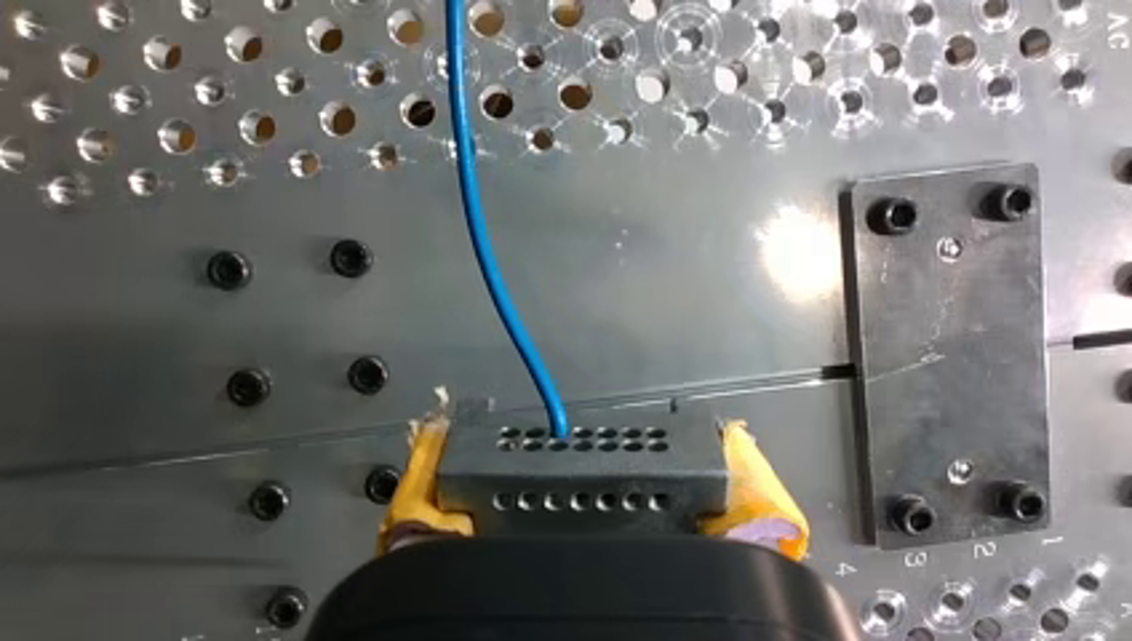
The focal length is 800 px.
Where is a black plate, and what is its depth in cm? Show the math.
Location: (946, 353)
Endpoints: (937, 172), (958, 540)
Span in pixels = √((958 - 937)² + (540 - 172)²) = 369 px
Physical span ≈ 9.9 cm
Distance from the camera = focal length · physical span / span in pixels = 800 · 9.9 / 369 = 21.5 cm
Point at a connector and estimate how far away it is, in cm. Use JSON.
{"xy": [580, 463], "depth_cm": 11.3}
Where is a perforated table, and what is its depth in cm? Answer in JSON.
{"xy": [161, 348], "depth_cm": 20.8}
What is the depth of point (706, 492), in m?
0.112
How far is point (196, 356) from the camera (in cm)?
20.8
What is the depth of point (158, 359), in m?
0.208
